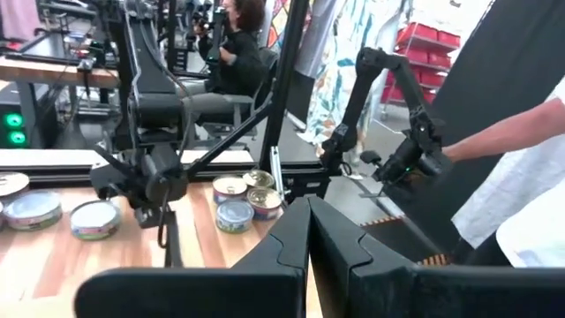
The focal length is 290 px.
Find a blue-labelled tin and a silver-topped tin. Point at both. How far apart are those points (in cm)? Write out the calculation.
Blue-labelled tin: pixel (228, 185), depth ≈ 71.8 cm
Silver-topped tin: pixel (33, 212), depth ≈ 52.7 cm
Offset in the image plane ≈ 32.8 cm
Depth offset = 71.8 - 52.7 = 19.1 cm
Distance = √(offset in the image plane² + depth offset²) = √(32.8² + 19.1²) = 38.0 cm
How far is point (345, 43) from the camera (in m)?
2.947
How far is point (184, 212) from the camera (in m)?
0.657
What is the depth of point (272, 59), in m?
2.247
